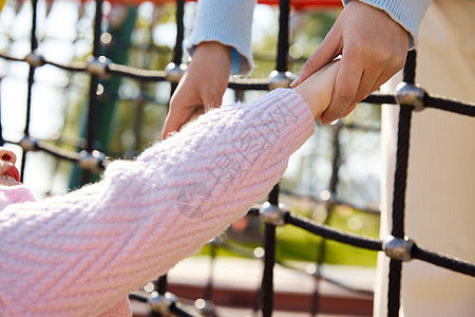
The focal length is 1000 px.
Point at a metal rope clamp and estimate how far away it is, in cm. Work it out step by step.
Location: (411, 95)
Opposite edges: (396, 87), (423, 104)
Size in pixels = √((423 − 396)² + (104 − 87)²) = 32 px
Real size ≈ 4.0 cm
Distance = focal length × real size ÷ size in pixels = 1000 × 4.0 ÷ 32 = 125.0 cm
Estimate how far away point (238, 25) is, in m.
1.197
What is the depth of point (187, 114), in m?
1.174
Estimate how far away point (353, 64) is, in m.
0.951
